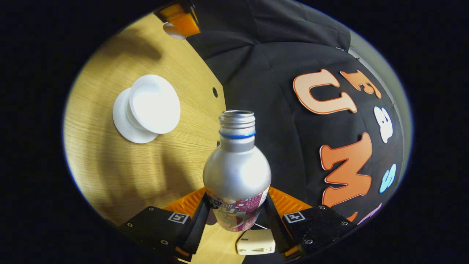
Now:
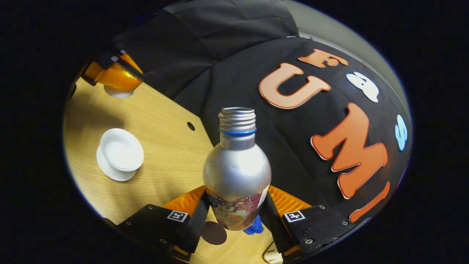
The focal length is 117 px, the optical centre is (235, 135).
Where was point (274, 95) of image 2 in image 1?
[305, 94]
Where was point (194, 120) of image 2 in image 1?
[218, 87]
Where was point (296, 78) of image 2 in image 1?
[331, 89]
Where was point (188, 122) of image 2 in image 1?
[213, 87]
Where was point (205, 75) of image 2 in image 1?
[243, 50]
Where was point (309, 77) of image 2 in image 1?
[343, 93]
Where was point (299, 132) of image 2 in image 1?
[314, 137]
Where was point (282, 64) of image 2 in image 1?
[322, 70]
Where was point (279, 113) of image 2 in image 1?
[304, 112]
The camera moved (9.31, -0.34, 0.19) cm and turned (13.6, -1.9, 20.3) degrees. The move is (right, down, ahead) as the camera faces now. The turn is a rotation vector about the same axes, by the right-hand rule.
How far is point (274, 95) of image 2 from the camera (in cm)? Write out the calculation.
Match in image 1: (305, 94)
Lens distortion: too large to triangulate
Estimated depth ~ 47.3 cm
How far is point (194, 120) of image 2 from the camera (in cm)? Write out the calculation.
Match in image 1: (218, 87)
Lens distortion: too large to triangulate
Estimated depth ~ 64.3 cm
